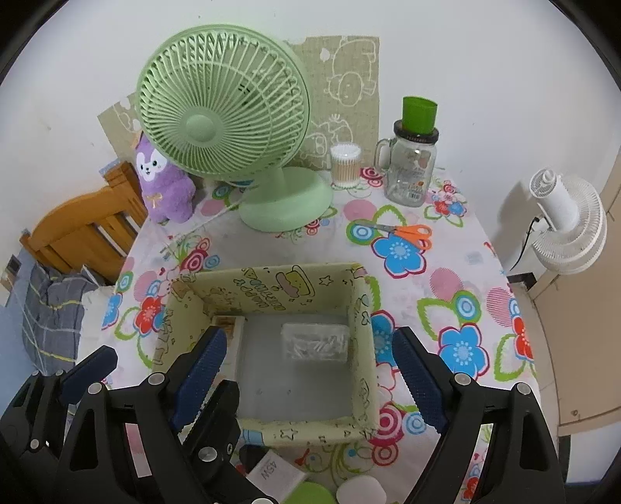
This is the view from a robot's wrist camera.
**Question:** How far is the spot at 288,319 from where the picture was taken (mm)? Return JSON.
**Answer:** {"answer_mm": 285}

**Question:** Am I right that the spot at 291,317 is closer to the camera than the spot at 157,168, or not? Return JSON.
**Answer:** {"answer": true}

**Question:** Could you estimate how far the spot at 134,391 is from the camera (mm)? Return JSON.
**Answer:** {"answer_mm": 61}

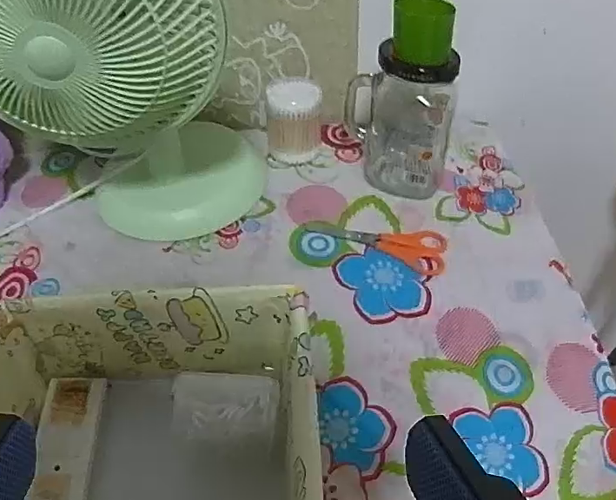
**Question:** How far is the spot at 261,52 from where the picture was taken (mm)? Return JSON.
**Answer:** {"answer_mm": 541}

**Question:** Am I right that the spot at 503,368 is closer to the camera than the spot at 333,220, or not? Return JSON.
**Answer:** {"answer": true}

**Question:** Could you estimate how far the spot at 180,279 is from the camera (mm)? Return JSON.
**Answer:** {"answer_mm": 440}

